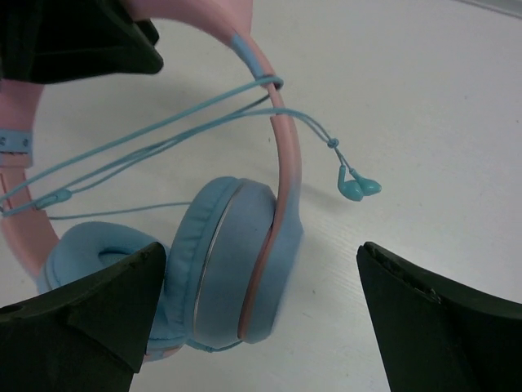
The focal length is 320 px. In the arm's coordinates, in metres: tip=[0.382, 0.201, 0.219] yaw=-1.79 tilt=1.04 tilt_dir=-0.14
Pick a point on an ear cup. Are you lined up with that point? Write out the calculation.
Ear cup: at (192, 240)
Where the gripper would land if lowered vertically: (260, 248)
Offset right in the image: about -0.024 m
Offset up in the image: about 0.003 m
Image right, in the arm's axes = (cos(yaw), sin(yaw)) = (cos(-1.79), sin(-1.79)) = (-0.217, -0.976)
Image up, in the arm's axes = (-sin(yaw), cos(yaw)) = (0.976, -0.217)
Move = offset right * image right + offset up * image up = -0.024 * (-0.217, -0.976) + 0.003 * (0.976, -0.217) = (0.008, 0.023) m
Target = tip + move = (0.382, 0.201) + (0.008, 0.023) = (0.390, 0.224) m
Distance to move = sqrt(0.008^2 + 0.023^2) = 0.024 m
Lined up (within 0.02 m)? 0.024 >= 0.02, so no
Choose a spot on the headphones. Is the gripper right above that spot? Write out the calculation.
Headphones: at (232, 252)
Where the gripper would land if lowered vertically: (260, 248)
Offset right in the image: about -0.009 m
Offset up in the image: about -0.003 m
Image right, in the arm's axes = (cos(yaw), sin(yaw)) = (cos(-1.79), sin(-1.79)) = (-0.217, -0.976)
Image up, in the arm's axes = (-sin(yaw), cos(yaw)) = (0.976, -0.217)
Move = offset right * image right + offset up * image up = -0.009 * (-0.217, -0.976) + (-0.003) * (0.976, -0.217) = (-0.001, 0.009) m
Target = tip + move = (0.382, 0.201) + (-0.001, 0.009) = (0.381, 0.210) m
Distance to move = sqrt((-0.001)^2 + 0.009^2) = 0.009 m
Lined up (within 0.02 m)? 0.009 < 0.02, so yes
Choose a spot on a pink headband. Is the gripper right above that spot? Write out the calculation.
Pink headband: at (31, 237)
Where the gripper would land if lowered vertically: (260, 248)
Offset right in the image: about -0.137 m
Offset up in the image: about 0.009 m
Image right, in the arm's axes = (cos(yaw), sin(yaw)) = (cos(-1.79), sin(-1.79)) = (-0.217, -0.976)
Image up, in the arm's axes = (-sin(yaw), cos(yaw)) = (0.976, -0.217)
Move = offset right * image right + offset up * image up = -0.137 * (-0.217, -0.976) + 0.009 * (0.976, -0.217) = (0.039, 0.132) m
Target = tip + move = (0.382, 0.201) + (0.039, 0.132) = (0.421, 0.333) m
Distance to move = sqrt(0.039^2 + 0.132^2) = 0.138 m
Lined up (within 0.02 m)? 0.138 >= 0.02, so no
